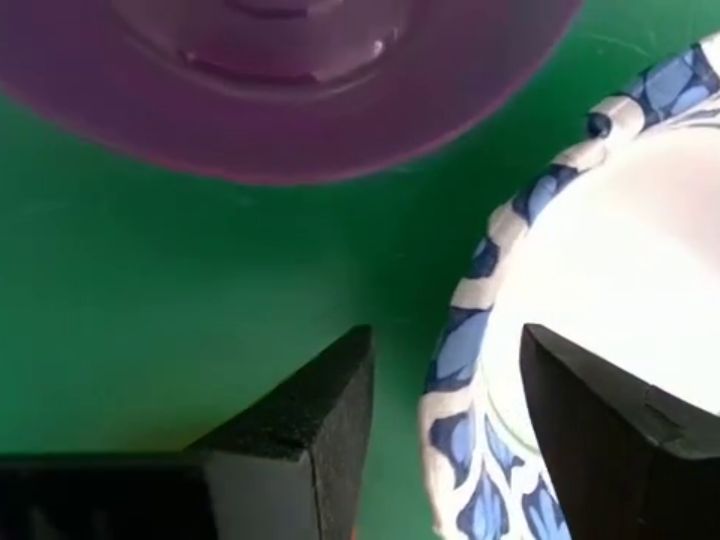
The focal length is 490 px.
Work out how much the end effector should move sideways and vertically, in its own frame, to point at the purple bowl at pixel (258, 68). left 0.046m / up 0.060m
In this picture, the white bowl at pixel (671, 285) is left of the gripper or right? right
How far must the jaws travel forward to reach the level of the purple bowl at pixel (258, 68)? approximately 0.023m
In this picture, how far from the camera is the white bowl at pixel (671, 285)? approximately 0.150m
